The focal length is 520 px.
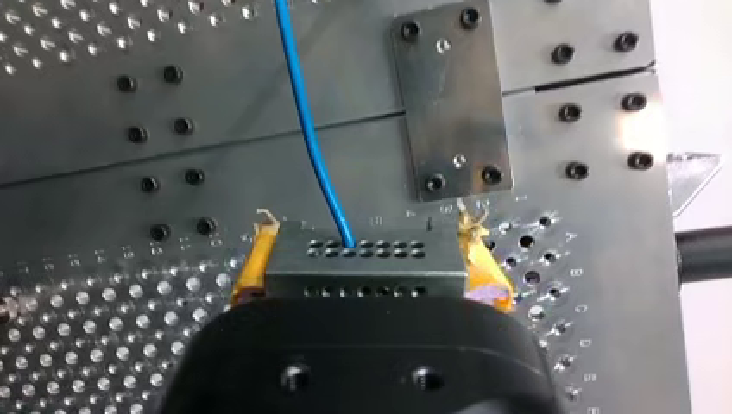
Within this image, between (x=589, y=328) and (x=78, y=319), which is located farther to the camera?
(x=78, y=319)

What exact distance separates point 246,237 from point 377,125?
0.10 metres

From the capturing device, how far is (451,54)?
0.887ft

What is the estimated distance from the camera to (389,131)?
28.6cm

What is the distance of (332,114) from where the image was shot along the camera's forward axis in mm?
290

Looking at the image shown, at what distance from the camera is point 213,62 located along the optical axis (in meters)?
0.30

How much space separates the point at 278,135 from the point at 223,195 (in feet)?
0.17

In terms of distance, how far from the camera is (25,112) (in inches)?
12.88

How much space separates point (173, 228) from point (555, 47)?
24.1 cm

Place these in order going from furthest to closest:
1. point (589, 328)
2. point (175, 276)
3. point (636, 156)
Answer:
point (175, 276) → point (589, 328) → point (636, 156)

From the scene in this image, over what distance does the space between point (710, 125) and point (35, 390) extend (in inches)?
18.20

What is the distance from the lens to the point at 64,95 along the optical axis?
0.32 m

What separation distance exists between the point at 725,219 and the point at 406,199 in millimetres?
178

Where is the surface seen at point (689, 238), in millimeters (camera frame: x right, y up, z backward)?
(182, -15, -290)

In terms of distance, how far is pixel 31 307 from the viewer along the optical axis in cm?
34.9

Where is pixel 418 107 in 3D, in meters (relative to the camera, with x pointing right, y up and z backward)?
(0.029, 0.056, -0.278)

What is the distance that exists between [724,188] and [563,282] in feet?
0.35

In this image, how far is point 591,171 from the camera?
269mm

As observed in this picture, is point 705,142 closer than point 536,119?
No

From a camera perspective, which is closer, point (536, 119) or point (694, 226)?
point (536, 119)

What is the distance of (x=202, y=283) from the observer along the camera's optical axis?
0.32m

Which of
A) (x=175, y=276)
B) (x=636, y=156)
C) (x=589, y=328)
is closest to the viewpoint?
(x=636, y=156)

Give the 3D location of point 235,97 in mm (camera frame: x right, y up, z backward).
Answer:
(-75, 67, -300)
